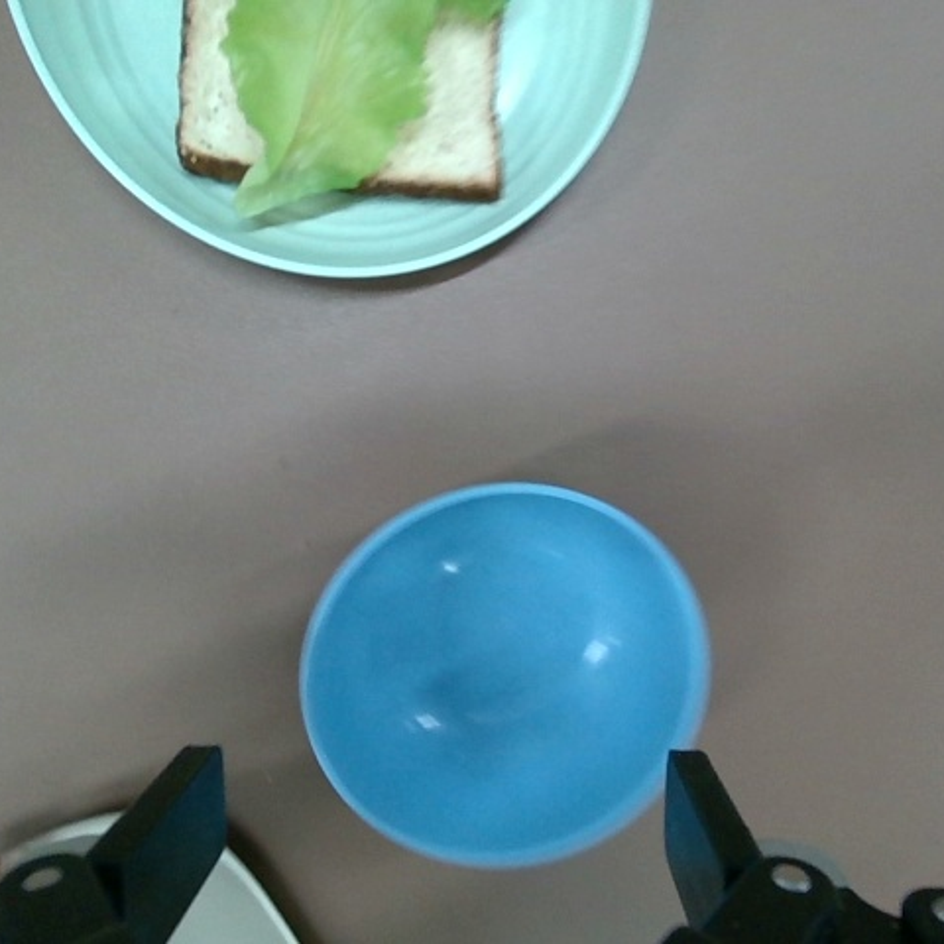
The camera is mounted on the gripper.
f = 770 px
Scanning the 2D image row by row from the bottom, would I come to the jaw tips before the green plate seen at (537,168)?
Yes
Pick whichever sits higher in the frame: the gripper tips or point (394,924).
The gripper tips
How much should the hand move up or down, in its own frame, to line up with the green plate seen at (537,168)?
Up by 16.0 cm
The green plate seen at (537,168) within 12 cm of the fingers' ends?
No
